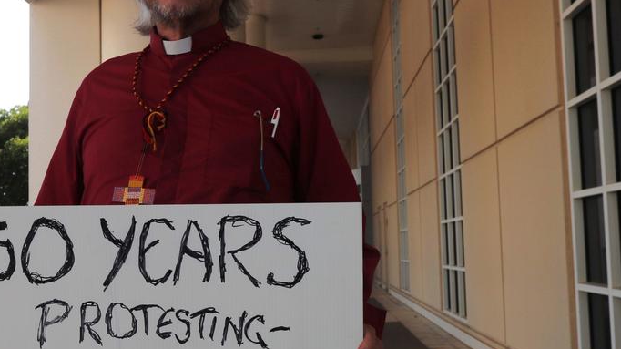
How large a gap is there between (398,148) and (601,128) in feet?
28.4

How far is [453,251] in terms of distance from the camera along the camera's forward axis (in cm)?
783

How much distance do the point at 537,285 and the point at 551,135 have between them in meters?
0.99

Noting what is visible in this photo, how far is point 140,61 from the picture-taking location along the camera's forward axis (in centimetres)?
140

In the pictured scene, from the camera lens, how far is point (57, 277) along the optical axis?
1031 mm

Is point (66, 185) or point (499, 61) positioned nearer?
point (66, 185)

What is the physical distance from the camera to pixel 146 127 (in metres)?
1.28

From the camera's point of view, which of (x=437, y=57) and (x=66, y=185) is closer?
(x=66, y=185)

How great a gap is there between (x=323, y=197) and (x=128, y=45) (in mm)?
5790

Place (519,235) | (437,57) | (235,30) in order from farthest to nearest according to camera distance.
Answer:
(437,57) > (519,235) > (235,30)

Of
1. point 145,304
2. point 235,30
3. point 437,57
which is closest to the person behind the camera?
point 145,304

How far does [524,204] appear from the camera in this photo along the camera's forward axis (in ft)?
16.1

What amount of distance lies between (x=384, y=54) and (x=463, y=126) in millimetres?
7909

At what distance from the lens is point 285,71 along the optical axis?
1.37 m

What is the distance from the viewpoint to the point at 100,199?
125 cm

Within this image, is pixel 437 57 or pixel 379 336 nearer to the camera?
pixel 379 336

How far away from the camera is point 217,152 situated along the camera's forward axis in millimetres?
1248

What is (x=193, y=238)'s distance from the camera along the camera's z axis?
1026mm

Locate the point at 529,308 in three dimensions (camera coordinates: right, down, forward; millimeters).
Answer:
(1421, 883, 4888)

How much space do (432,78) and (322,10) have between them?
7248mm

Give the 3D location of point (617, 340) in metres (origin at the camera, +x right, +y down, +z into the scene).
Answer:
(1.44, 0.79, 3.56)

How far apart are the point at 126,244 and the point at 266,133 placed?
0.37 m

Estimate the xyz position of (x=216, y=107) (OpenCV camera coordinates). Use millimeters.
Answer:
(-174, -122, 1303)
